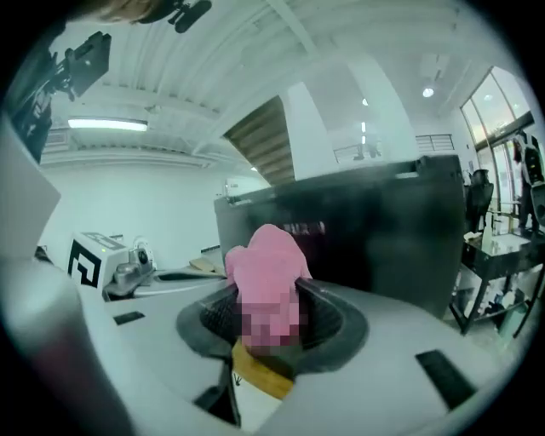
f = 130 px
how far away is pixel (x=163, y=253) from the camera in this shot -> Around 234 cm.
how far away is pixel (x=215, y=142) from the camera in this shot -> Around 231 cm.
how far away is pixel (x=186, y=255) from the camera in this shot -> Around 276 cm.
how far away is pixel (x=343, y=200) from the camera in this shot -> Around 13 cm.
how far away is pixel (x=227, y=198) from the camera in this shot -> Around 25 cm.
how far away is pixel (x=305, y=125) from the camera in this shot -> Around 155 cm.
